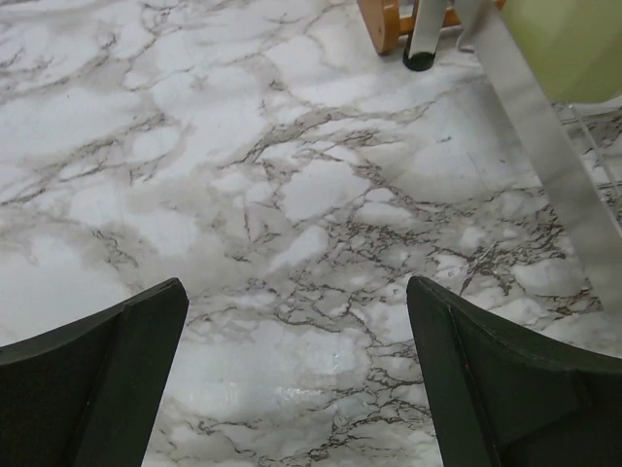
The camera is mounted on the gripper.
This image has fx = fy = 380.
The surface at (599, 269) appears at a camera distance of 15.7 centimeters.
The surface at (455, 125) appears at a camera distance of 26.2 centimeters.
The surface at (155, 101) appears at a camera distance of 28.7 centimeters.
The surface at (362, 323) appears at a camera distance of 21.4 centimeters.
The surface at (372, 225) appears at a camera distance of 23.7 centimeters.
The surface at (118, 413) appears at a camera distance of 9.7 centimeters.
